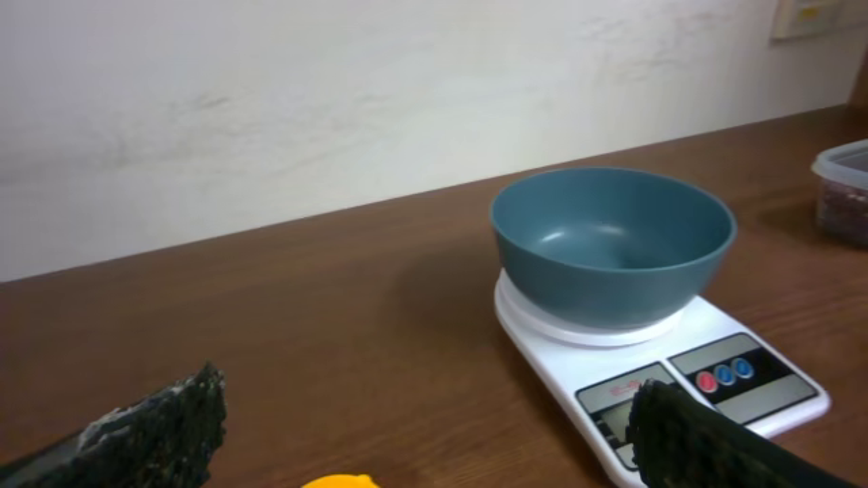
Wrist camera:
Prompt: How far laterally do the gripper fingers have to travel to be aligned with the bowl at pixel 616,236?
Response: 16.2 cm to the right

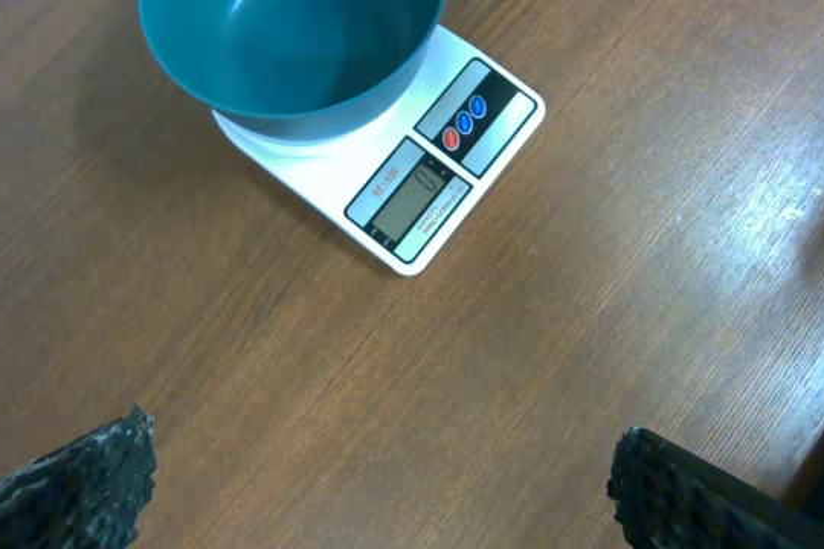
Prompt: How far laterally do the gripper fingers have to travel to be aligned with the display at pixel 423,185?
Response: 2.1 cm to the right

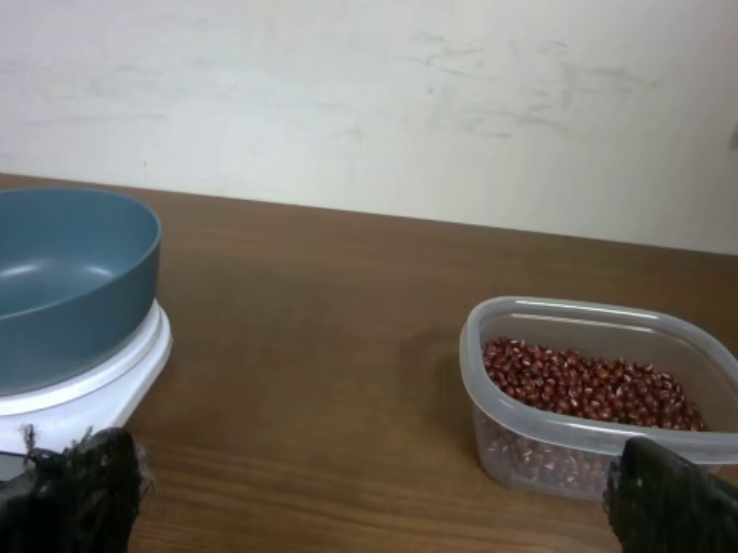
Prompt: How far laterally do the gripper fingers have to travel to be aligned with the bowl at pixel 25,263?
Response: 25.7 cm to the left

